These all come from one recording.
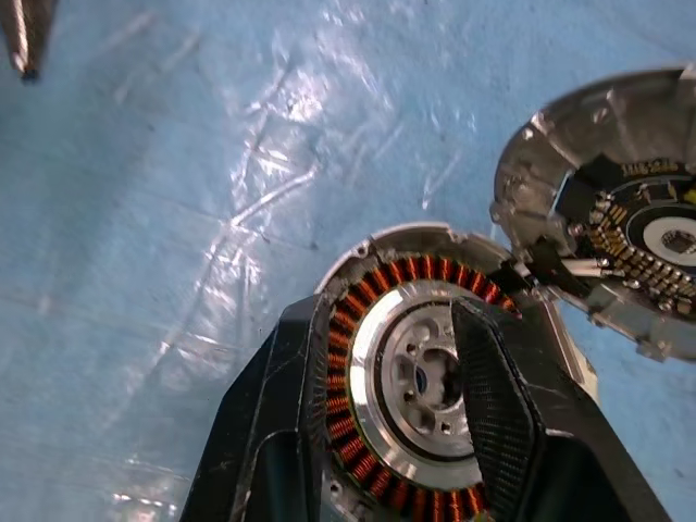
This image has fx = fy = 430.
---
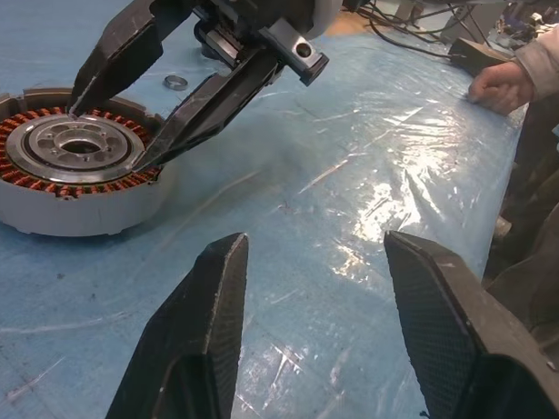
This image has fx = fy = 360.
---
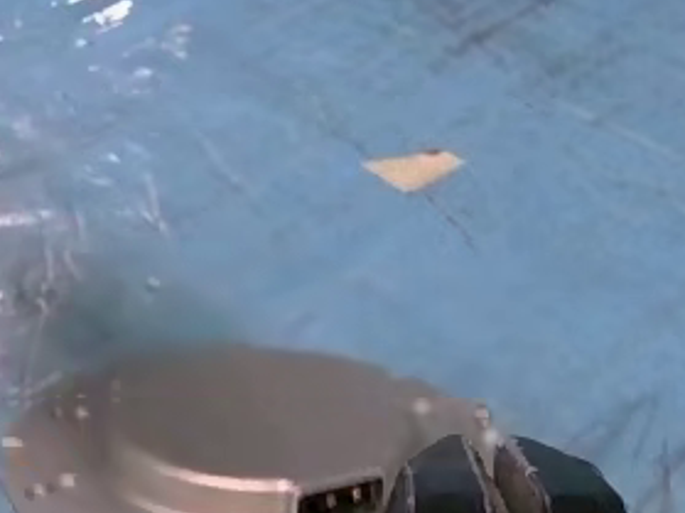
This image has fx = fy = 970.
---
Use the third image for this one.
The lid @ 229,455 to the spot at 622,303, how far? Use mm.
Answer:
160 mm
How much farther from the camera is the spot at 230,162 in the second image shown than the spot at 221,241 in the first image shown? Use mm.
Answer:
103 mm
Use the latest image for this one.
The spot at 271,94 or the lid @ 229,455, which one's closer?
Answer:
the lid @ 229,455
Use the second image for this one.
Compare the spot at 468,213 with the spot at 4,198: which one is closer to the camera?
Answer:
the spot at 4,198
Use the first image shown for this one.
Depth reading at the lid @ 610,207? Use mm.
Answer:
112 mm
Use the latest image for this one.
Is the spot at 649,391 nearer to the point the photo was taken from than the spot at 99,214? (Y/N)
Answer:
Y
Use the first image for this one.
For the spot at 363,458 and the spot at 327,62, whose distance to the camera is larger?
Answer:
the spot at 327,62
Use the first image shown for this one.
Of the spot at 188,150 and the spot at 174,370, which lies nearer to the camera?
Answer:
the spot at 174,370
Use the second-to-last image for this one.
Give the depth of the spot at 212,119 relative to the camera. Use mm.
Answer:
153 mm
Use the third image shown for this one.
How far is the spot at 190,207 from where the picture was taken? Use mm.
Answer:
359 mm
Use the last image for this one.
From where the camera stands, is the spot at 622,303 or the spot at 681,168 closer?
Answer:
the spot at 622,303
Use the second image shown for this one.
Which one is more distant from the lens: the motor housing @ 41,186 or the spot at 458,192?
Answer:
the spot at 458,192
